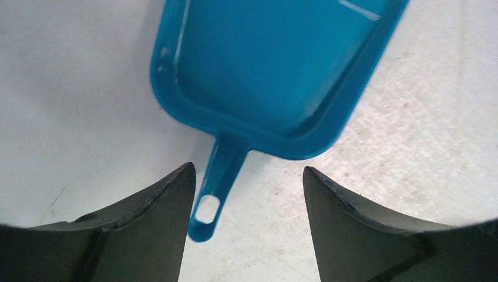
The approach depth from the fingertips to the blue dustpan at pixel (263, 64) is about 6 cm.
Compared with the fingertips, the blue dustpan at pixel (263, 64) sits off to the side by 1 cm to the right.
